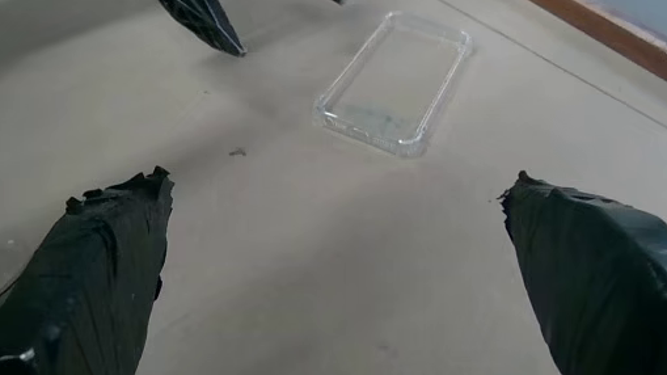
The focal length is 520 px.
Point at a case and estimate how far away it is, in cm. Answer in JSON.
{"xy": [395, 83], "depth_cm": 29.6}
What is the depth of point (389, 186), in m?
0.246
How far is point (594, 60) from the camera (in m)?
0.315
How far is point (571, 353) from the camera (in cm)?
7.7
